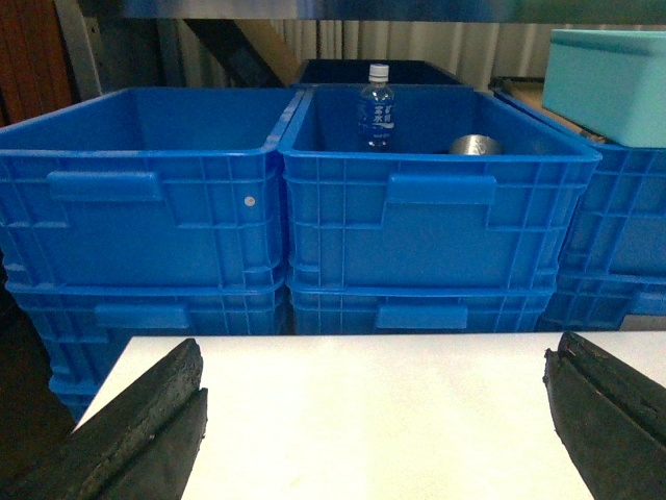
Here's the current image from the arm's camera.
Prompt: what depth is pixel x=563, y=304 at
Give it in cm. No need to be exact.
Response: Approx. 54 centimeters.

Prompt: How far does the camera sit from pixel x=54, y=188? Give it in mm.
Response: Approx. 394 millimeters.

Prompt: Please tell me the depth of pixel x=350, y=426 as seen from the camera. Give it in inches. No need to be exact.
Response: Approx. 15 inches.

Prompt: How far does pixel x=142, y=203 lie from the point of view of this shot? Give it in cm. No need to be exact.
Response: Approx. 41 centimeters.

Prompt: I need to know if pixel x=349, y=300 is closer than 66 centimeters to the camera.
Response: Yes.

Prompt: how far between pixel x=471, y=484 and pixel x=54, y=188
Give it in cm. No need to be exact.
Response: Approx. 45 centimeters.

